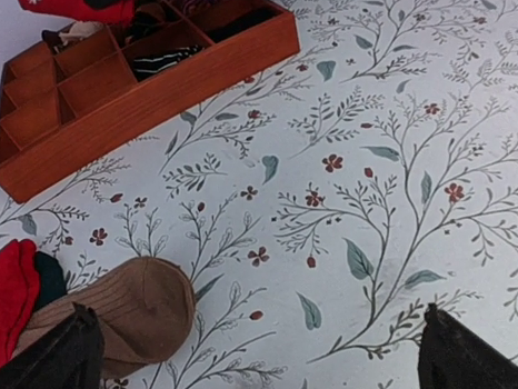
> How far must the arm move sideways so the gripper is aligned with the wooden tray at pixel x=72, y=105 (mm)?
Left 210 mm.
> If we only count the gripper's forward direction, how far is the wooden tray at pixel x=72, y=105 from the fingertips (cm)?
31.0 cm.
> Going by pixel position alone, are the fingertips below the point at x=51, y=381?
No.
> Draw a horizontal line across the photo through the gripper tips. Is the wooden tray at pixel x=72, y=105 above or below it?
Above.
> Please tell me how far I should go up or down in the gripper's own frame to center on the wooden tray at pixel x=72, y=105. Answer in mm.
Down 41 mm.
